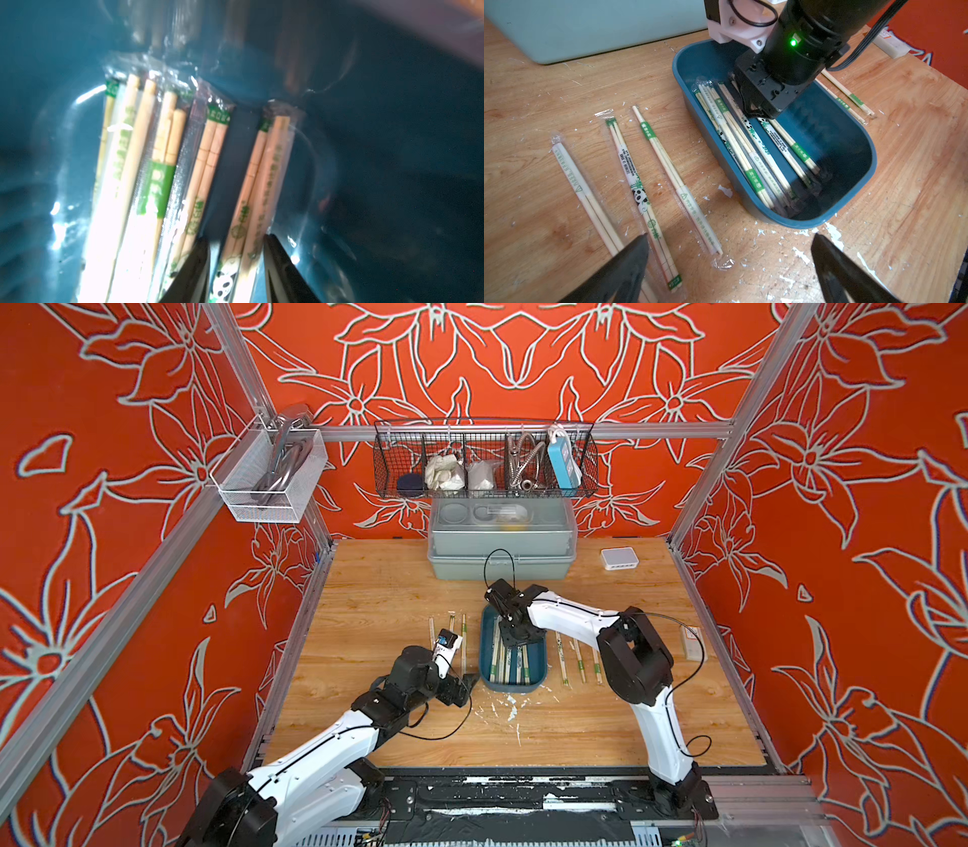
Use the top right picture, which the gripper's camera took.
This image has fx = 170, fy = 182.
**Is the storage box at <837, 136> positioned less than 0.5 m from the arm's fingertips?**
Yep

